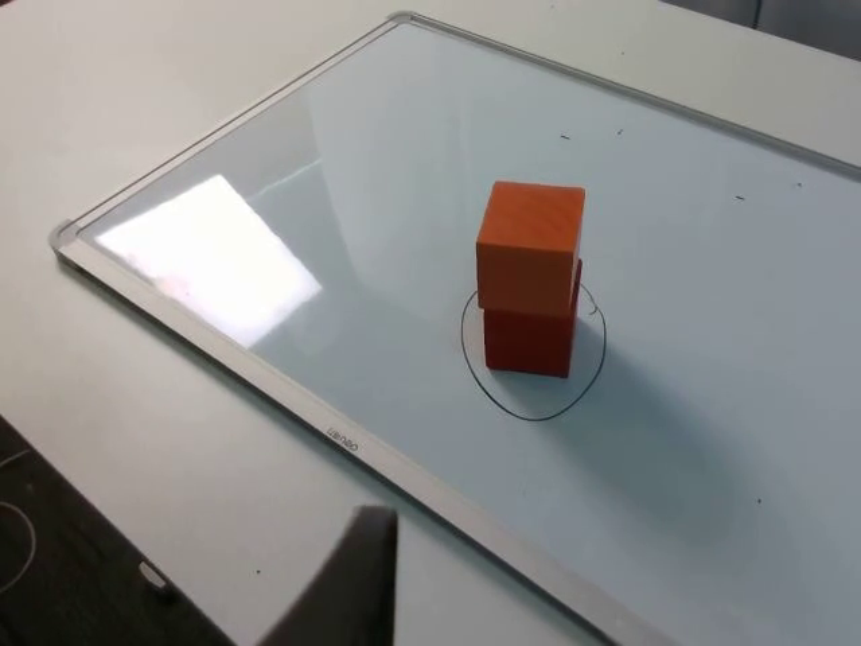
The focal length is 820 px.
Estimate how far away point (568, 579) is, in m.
0.399
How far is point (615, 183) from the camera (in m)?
0.591
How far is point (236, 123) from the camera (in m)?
0.676
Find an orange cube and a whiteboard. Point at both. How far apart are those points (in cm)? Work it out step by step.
Orange cube: at (528, 248), depth: about 40.2 cm
Whiteboard: at (682, 510), depth: about 41.8 cm
Difference in the image plane: about 15.4 cm
Depth difference = 41.8 - 40.2 = 1.6 cm
Straight-line distance = sqrt(difference in the image plane^2 + depth difference^2) = sqrt(15.4^2 + 1.6^2) = 15.5 cm
